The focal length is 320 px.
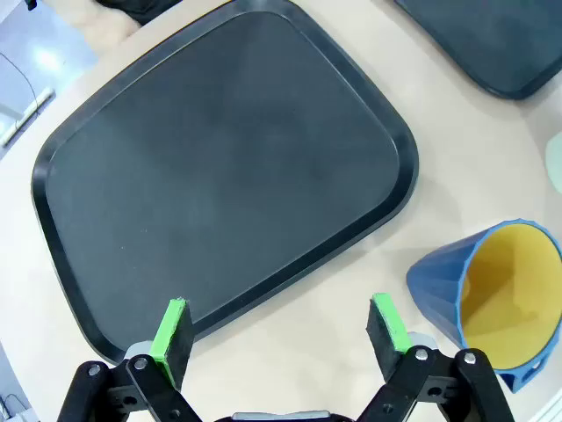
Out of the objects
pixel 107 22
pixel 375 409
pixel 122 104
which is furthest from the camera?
pixel 107 22

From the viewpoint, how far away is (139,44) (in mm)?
299

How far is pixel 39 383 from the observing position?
267mm

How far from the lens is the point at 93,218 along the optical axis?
0.900ft

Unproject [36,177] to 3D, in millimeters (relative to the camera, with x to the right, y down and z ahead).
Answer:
(-272, -45, 279)

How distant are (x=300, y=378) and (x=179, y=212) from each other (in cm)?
17.4

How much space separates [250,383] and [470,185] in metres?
0.256

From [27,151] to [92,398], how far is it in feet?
1.228

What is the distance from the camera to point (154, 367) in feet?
0.287

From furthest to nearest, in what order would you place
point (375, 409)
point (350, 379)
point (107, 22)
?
point (107, 22) → point (350, 379) → point (375, 409)

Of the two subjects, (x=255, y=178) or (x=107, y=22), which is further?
(x=107, y=22)

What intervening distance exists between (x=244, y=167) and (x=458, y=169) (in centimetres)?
18.7

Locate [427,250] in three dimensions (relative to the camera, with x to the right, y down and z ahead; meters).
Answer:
(0.122, 0.027, 0.243)

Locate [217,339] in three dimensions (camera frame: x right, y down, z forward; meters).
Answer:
(-0.053, 0.104, 0.253)

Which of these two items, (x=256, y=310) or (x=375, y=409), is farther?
(x=256, y=310)

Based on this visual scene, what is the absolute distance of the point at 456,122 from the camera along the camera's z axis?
0.825ft

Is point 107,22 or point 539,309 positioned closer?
point 539,309

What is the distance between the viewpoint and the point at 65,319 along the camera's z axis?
0.271 meters

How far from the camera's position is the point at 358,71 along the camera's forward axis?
25.2 centimetres

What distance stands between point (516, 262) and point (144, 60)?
0.366 meters

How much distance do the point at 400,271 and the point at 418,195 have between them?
0.064m

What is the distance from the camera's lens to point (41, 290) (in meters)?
0.278

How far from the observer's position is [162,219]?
266 mm
